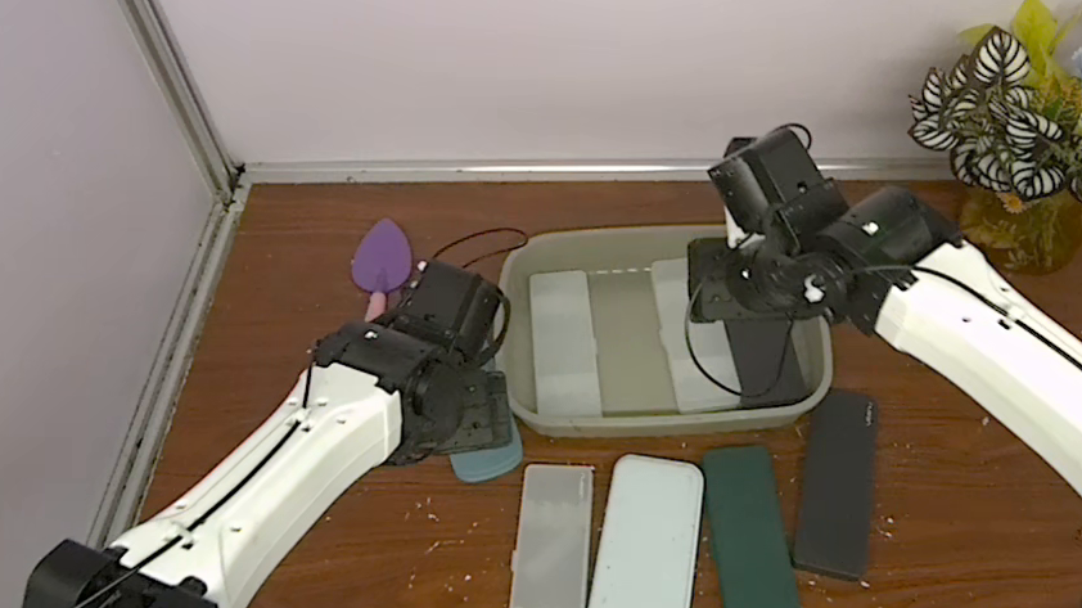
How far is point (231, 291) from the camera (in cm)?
114.7
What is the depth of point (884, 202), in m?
0.585
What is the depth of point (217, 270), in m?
1.162
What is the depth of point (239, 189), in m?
1.258
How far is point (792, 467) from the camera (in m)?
0.961
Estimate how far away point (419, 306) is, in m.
0.687
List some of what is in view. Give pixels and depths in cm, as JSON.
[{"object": "pale blue white pencil case", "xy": [650, 536], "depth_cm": 88.8}, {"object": "dark green pencil case", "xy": [748, 519], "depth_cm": 90.2}]
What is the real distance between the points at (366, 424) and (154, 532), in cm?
13.2
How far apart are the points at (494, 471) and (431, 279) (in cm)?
32.6
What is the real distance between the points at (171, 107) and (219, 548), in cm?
82.5
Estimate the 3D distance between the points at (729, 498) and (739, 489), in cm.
1.4
